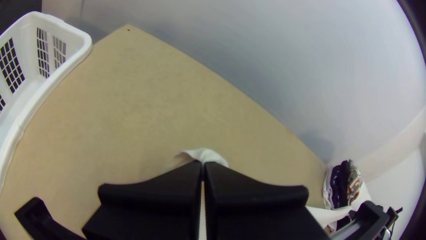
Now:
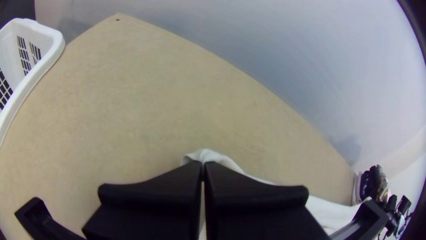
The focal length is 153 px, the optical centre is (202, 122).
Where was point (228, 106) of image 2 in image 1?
[202, 96]
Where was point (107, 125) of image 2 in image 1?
[127, 98]
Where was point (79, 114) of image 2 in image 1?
[108, 91]
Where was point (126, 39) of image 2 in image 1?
[136, 47]
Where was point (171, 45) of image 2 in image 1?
[166, 53]
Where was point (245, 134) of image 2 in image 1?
[212, 114]
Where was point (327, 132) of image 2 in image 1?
[299, 129]
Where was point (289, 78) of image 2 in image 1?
[259, 81]
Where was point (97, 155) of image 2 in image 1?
[120, 114]
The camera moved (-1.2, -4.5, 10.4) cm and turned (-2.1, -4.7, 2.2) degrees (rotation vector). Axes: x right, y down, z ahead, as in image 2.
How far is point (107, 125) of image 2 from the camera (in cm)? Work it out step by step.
In image 1: (127, 98)
Lens distortion: too large to triangulate
Depth ≈ 12.8 cm
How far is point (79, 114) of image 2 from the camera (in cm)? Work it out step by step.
In image 1: (108, 91)
Lens distortion: too large to triangulate
Depth ≈ 11.8 cm
